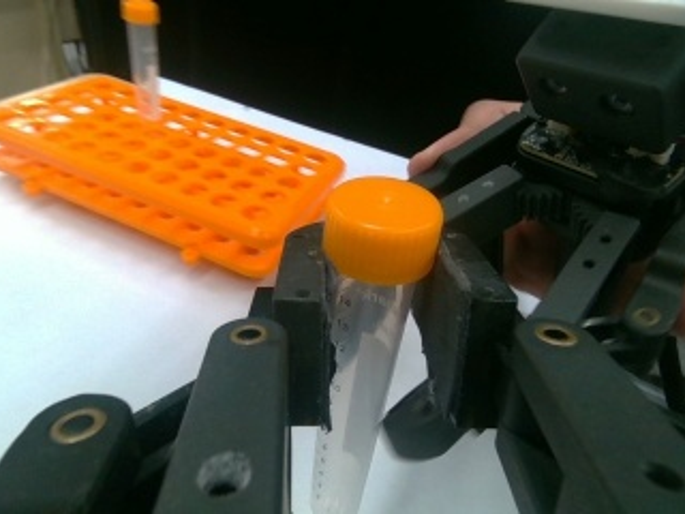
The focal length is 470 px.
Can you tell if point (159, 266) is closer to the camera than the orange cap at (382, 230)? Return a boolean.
False
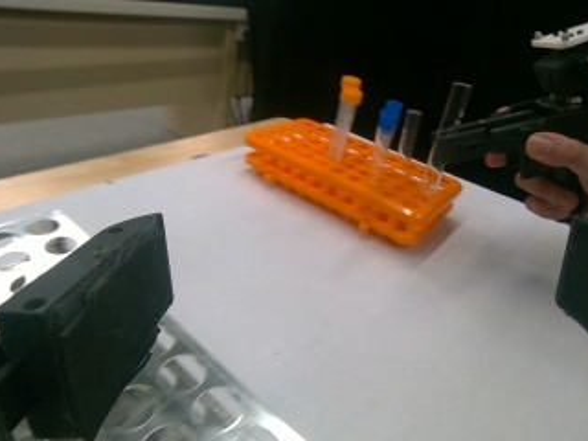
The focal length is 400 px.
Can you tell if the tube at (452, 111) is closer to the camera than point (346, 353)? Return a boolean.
False
